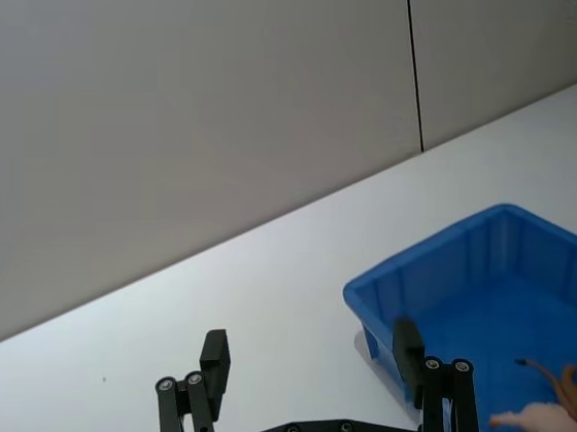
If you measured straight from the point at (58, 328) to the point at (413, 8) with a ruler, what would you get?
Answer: They're about 588 mm apart.
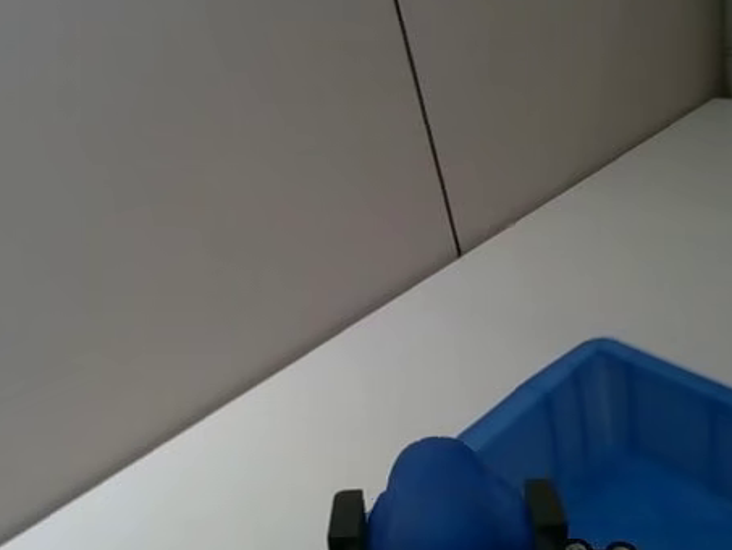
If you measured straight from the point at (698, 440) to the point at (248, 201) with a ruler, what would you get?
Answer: They're about 333 mm apart.
